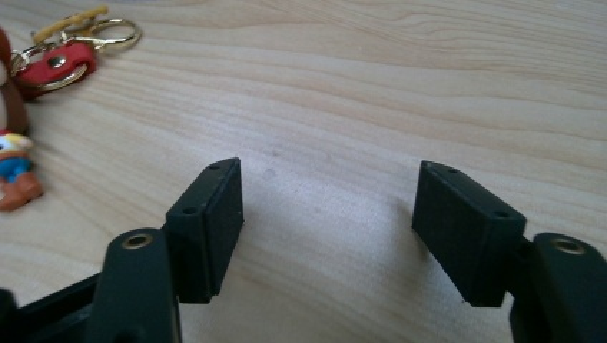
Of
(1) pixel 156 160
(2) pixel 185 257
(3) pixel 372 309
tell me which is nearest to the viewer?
(2) pixel 185 257

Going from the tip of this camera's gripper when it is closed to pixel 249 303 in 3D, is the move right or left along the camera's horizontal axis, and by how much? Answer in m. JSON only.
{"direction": "left", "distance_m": 0.025}

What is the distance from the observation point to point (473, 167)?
117 millimetres

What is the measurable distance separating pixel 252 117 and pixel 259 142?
0.040 ft

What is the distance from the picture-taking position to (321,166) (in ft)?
0.380

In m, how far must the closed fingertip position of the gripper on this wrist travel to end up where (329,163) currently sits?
0.012

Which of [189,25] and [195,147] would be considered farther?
[189,25]

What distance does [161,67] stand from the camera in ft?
0.455

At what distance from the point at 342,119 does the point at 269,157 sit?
3.4cm

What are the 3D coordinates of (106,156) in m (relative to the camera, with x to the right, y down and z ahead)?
(-0.074, -0.006, 0.117)

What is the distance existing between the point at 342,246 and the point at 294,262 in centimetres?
1.7

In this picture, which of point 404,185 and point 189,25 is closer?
point 404,185

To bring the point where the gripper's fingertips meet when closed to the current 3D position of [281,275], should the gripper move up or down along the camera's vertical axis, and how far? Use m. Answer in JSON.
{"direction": "down", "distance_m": 0.024}

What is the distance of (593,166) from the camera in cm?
11.8

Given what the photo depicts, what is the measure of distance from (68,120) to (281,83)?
88mm

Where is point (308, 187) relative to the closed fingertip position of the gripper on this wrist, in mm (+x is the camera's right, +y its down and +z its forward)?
(-7, -3, -1)

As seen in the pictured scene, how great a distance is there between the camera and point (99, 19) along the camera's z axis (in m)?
0.153

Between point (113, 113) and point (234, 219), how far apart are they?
0.081 meters

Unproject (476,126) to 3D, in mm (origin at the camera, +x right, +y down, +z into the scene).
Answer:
(71, -19, 126)

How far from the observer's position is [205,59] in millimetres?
141

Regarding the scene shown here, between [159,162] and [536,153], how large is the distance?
144 millimetres

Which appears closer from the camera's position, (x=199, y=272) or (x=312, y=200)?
(x=199, y=272)

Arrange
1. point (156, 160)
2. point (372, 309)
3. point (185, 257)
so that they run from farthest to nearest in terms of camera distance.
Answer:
1. point (156, 160)
2. point (372, 309)
3. point (185, 257)

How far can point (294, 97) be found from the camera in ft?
0.430

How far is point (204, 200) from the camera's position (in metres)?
0.070

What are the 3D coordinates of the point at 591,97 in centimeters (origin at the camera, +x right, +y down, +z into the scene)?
(12.5, -3.2, 13.3)

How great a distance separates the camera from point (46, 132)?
0.122 metres
